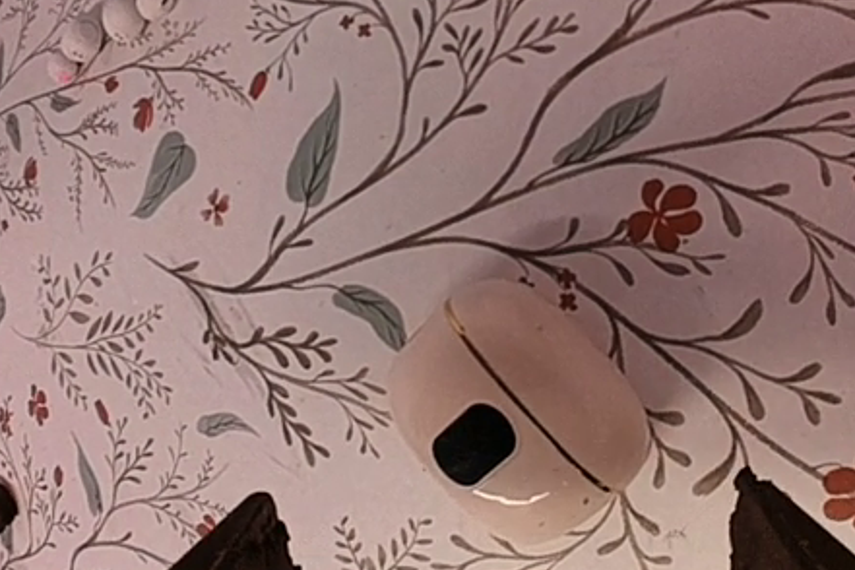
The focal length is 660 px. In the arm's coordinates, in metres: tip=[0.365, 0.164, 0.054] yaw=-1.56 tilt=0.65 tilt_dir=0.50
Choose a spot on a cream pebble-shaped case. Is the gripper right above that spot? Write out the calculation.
Cream pebble-shaped case: at (518, 406)
Spot straight below the gripper: (552, 480)
Gap right in the image: about -0.006 m
Gap up in the image: about 0.014 m
Image right, in the arm's axes = (cos(yaw), sin(yaw)) = (cos(-1.56), sin(-1.56)) = (0.011, -1.000)
Image up, in the arm's axes = (-sin(yaw), cos(yaw)) = (1.000, 0.011)
Move = gap right * image right + gap up * image up = -0.006 * (0.011, -1.000) + 0.014 * (1.000, 0.011) = (0.014, 0.006) m
Goal = tip + move = (0.365, 0.164) + (0.014, 0.006) = (0.379, 0.170) m
Length of the move = sqrt(0.014^2 + 0.006^2) = 0.015 m
Lined up (within 0.02 m)? 0.015 < 0.02, so yes
